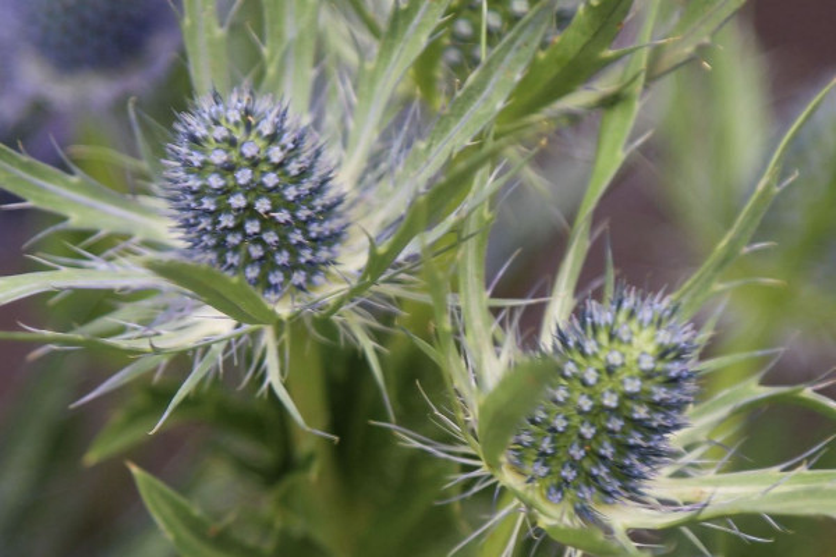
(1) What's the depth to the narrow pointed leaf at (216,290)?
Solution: 148 mm
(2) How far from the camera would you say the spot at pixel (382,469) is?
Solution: 203 mm
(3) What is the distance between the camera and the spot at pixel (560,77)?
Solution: 169 mm
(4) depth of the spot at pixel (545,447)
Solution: 171 mm
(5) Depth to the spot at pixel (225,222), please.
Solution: 175 mm
